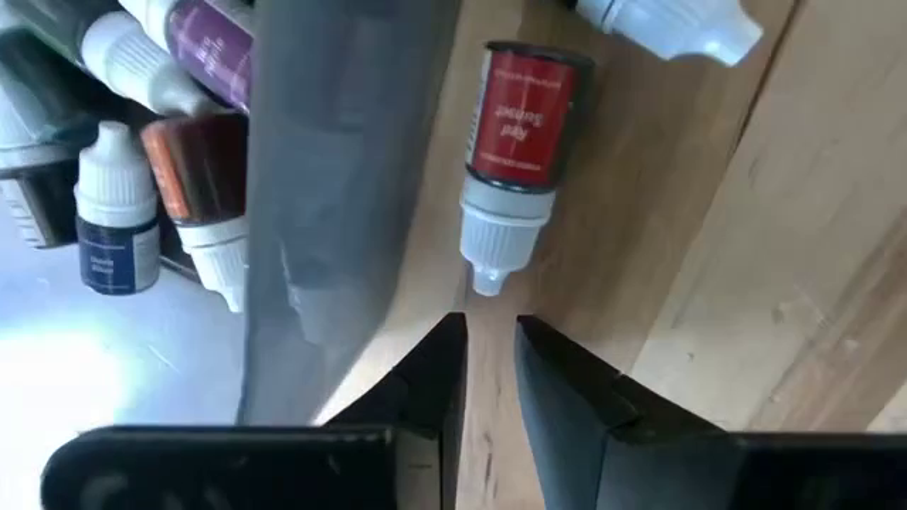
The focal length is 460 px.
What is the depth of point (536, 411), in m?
0.088
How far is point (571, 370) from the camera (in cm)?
7.6
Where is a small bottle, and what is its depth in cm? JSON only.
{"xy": [115, 189], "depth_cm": 11.7}
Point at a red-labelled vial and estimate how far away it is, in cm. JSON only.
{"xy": [536, 77], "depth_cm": 7.2}
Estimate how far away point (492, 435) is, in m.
0.126
